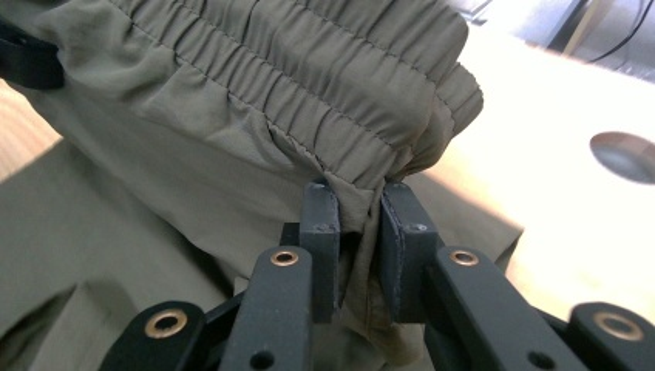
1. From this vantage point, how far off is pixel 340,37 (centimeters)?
approximately 8.5 cm
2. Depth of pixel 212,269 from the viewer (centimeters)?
approximately 17.0 cm
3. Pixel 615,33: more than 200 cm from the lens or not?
nope
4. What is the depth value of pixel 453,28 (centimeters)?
approximately 8.2 cm
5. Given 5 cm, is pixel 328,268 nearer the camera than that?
nope
